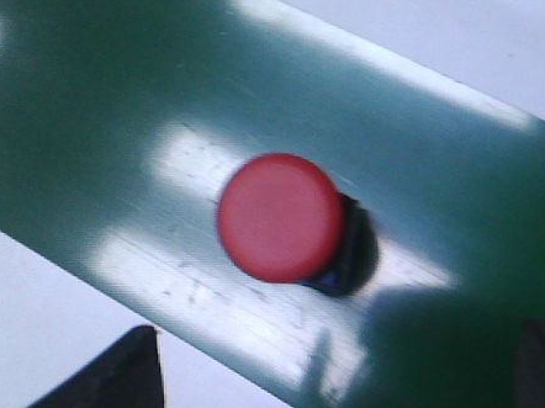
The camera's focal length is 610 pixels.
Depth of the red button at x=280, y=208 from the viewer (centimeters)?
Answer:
16.0cm.
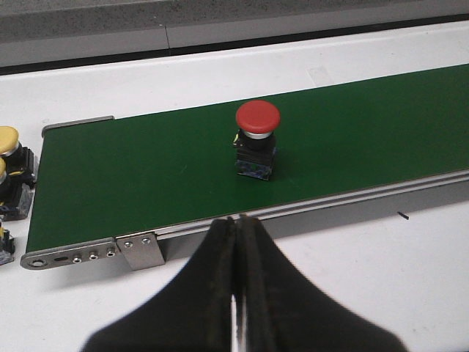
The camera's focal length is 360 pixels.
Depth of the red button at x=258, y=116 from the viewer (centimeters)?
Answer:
30.1cm.
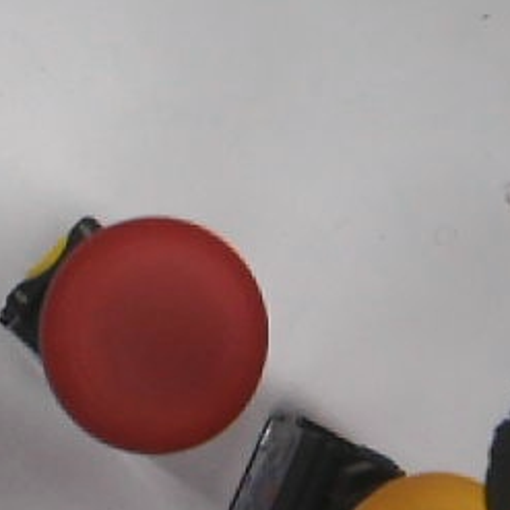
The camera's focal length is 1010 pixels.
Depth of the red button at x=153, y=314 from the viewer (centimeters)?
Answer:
16.5cm.
